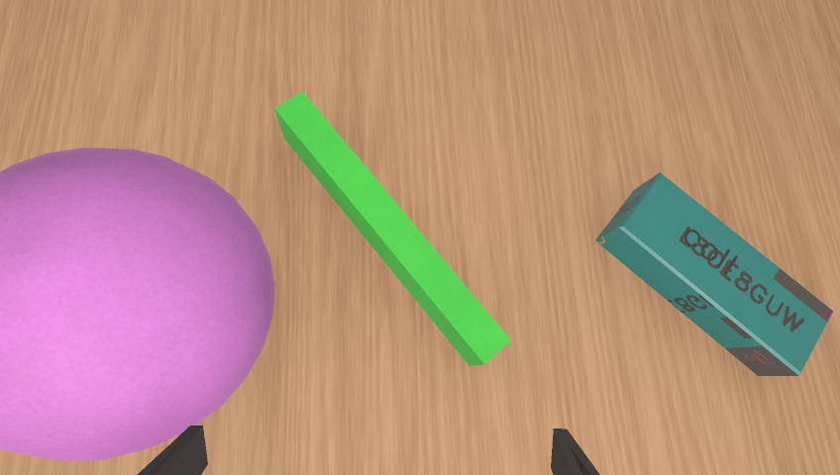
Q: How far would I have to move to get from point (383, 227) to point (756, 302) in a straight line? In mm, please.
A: 115
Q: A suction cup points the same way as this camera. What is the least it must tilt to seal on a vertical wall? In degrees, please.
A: 72
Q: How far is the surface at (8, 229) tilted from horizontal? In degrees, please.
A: 10
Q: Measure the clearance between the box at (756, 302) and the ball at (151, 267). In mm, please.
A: 103
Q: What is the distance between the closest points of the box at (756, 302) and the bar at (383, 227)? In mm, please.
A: 51
